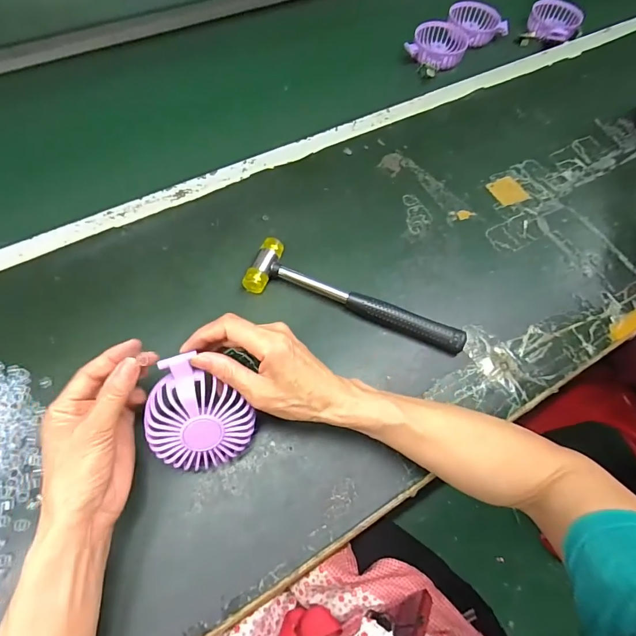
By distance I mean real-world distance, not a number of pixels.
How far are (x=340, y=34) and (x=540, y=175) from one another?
436 millimetres

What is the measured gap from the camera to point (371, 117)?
0.587m

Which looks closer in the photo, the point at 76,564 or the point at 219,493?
the point at 76,564

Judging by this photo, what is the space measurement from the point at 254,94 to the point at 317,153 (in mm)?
190

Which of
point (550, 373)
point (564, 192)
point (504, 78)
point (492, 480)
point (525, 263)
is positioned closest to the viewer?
point (492, 480)

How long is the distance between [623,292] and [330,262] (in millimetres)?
358

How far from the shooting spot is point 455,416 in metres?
0.345

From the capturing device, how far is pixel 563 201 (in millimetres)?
538

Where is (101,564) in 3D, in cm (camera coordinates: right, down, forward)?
(-15.6, 17.8, 28.5)

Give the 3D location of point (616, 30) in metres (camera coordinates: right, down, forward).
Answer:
(0.544, -0.523, 0.721)

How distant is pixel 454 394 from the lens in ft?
1.333

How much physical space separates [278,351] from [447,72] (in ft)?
1.992

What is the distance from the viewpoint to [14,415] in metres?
0.349

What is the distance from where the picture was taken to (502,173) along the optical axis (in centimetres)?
54.6

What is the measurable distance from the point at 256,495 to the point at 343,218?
322mm

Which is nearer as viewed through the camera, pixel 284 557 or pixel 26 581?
pixel 26 581

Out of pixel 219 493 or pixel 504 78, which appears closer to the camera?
pixel 219 493

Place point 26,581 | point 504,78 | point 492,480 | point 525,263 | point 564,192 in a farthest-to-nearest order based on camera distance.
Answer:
point 504,78 > point 564,192 > point 525,263 > point 492,480 > point 26,581

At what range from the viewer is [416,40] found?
0.674m

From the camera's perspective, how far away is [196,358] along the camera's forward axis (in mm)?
308

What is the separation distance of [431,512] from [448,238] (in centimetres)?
84.4

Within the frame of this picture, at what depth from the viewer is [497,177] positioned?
542mm

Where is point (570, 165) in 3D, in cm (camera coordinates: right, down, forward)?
(35.9, -21.7, 56.3)
